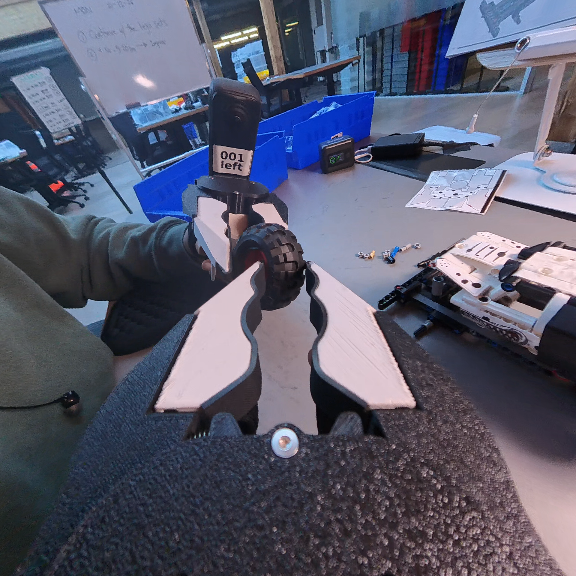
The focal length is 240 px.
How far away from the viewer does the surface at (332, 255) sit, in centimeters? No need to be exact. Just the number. 35
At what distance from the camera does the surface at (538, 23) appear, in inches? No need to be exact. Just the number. 10
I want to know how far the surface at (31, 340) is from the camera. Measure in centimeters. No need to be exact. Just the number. 22
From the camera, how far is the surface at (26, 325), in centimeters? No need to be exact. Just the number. 22
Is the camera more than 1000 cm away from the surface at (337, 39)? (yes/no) No
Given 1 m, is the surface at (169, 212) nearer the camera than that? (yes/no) Yes
